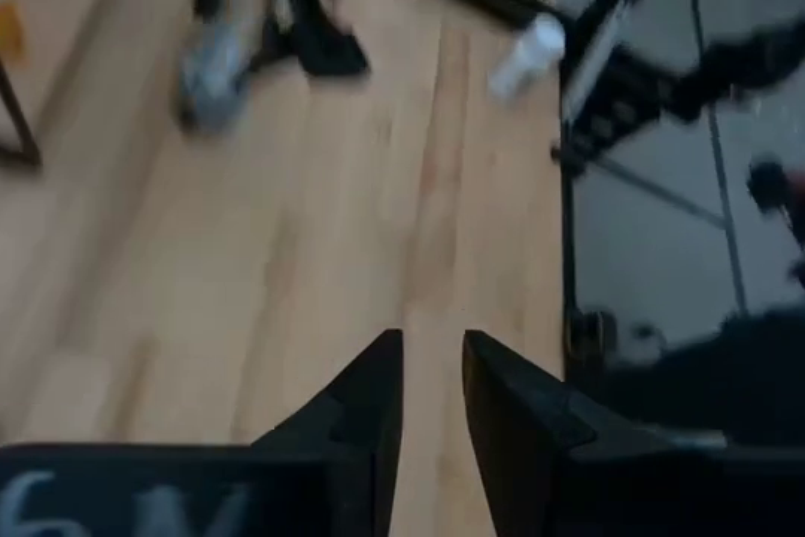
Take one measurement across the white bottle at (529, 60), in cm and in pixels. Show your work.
Actual size ≈ 4.6 cm
Edge pixels: (514, 47), (544, 72)
Size in pixels = √((544 - 514)² + (72 - 47)²) = 39 px
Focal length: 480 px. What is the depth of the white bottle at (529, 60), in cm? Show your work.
Depth = focal length · actual size / size in pixels = 480 · 4.6 / 39 = 56.6 cm
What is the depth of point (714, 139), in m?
2.529
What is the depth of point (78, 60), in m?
0.404
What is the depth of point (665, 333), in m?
1.916
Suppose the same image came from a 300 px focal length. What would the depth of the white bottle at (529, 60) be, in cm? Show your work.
Depth = focal length · actual size / size in pixels = 300 · 4.6 / 39 = 35.4 cm
